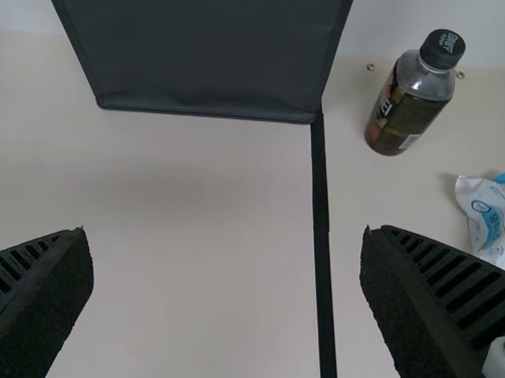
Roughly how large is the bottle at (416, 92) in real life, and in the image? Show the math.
True size ~ 16.5 cm
Edges: (386, 155), (448, 30)
Size in the image = sqrt((448 - 386)**2 + (155 - 30)**2) = 140 px
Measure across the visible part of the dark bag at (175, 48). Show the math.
True size ~ 29.1 cm
Edges: (73, 48), (336, 48)
Size in the image = 336 - 73 = 263 px
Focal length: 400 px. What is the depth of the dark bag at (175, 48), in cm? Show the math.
Distance = focal length * true size / size in the image = 400 * 29.1 / 263 = 44.3 cm
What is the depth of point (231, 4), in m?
0.384
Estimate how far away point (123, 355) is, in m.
0.399
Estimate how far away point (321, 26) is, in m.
0.403
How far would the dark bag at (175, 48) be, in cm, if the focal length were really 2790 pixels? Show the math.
Distance = focal length * true size / size in the image = 2790 * 29.1 / 263 = 308.7 cm
